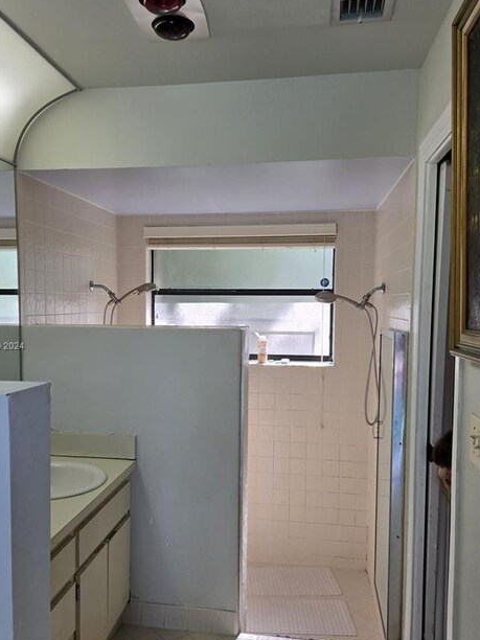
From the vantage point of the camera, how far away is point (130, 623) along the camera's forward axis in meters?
2.19

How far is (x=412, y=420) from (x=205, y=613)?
130 centimetres

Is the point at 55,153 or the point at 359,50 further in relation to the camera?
the point at 55,153

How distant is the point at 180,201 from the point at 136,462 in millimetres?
1571

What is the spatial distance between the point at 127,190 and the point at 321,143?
113 centimetres

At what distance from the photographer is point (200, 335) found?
2.14 m

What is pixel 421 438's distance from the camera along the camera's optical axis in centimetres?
188

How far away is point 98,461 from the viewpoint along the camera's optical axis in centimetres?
217

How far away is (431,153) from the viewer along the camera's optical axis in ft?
5.90

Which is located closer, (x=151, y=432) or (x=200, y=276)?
(x=151, y=432)

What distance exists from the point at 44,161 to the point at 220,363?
4.15ft

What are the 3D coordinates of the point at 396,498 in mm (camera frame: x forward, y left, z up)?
(2091, -687, -787)

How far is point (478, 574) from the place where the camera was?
3.75 ft

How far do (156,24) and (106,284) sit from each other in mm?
1928

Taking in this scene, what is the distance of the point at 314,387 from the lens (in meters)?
3.29

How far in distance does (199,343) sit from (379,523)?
138cm

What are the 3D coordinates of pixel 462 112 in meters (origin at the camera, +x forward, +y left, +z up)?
(1.21, -0.54, 0.50)

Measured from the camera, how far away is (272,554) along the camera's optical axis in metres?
3.30

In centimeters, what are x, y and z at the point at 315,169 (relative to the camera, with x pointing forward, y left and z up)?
(224, -34, 68)

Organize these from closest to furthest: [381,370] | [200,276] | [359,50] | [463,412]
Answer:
[463,412], [359,50], [381,370], [200,276]

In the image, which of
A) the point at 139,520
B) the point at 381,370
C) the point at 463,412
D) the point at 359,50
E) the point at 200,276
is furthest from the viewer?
the point at 200,276

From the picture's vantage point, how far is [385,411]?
8.02 feet
